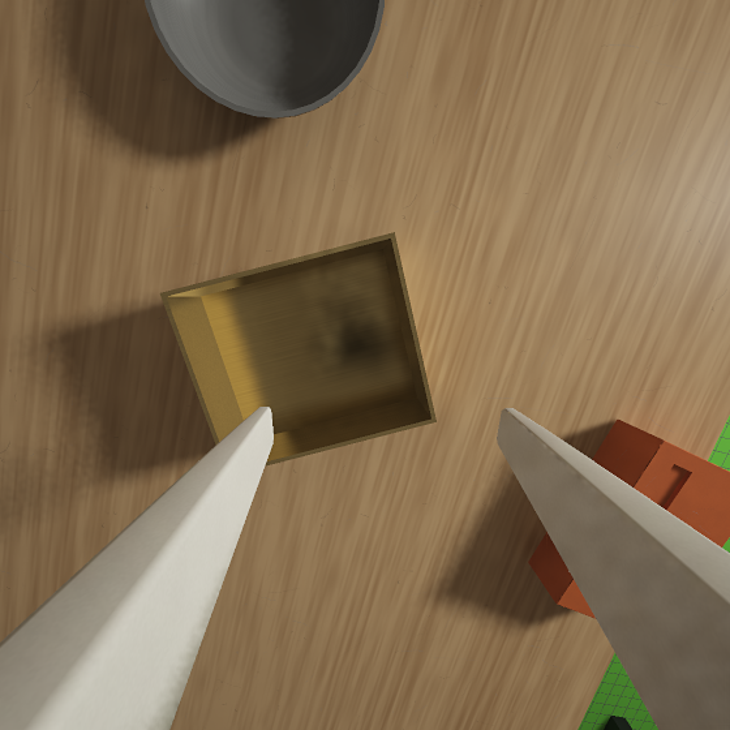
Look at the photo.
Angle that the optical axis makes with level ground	78 degrees
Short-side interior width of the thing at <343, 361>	109 millimetres
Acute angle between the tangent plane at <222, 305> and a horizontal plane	0 degrees
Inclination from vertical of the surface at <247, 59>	90 degrees
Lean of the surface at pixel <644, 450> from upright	0 degrees
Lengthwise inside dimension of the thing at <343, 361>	129 millimetres
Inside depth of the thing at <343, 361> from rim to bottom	46 millimetres
